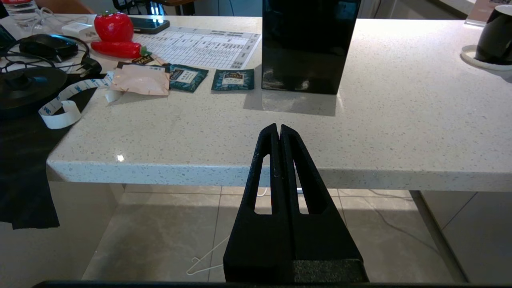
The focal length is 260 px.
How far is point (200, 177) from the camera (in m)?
0.34
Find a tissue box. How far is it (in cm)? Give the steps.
Position in the image: (307, 44)
Edges: (262, 46), (349, 47)
Span in the image = √((349 − 262)² + (47 − 46)²) = 87 px
Physical span ≈ 13.4 cm
Depth = focal length × physical span / span in the image = 260 × 13.4 / 87 = 40.0 cm
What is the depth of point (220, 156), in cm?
34.4
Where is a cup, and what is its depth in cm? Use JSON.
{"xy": [497, 37], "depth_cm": 50.8}
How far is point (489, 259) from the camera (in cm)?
92.4
